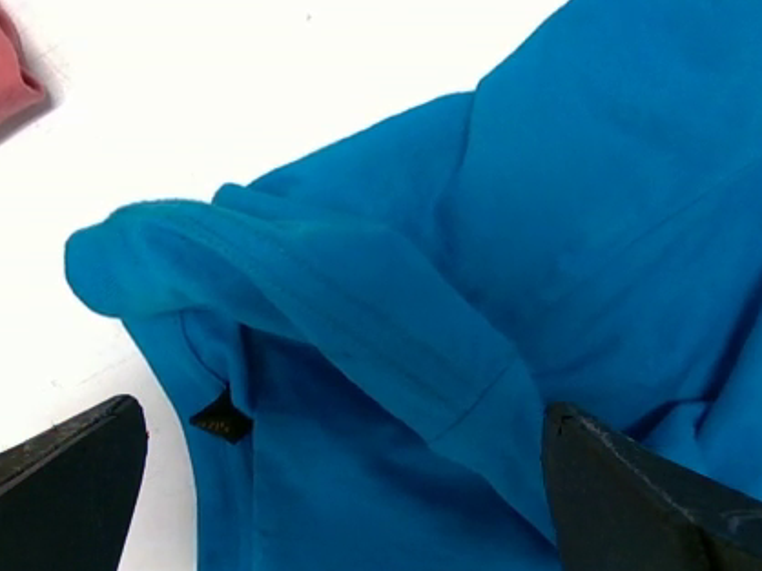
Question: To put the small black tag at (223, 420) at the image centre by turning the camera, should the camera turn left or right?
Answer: left

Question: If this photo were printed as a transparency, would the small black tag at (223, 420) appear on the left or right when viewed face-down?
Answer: right

